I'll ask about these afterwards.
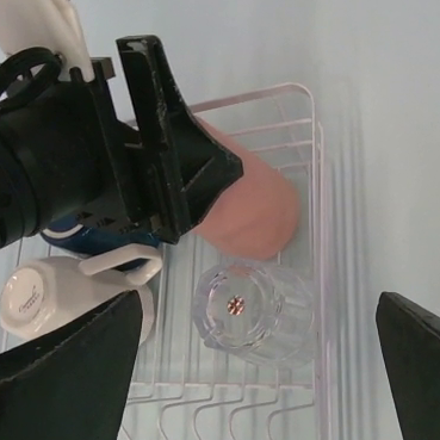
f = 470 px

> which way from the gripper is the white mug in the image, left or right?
left
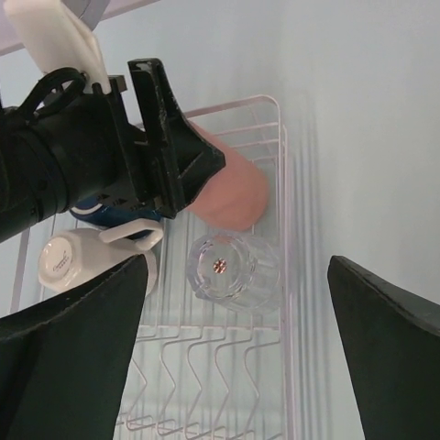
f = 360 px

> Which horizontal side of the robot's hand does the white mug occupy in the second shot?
left
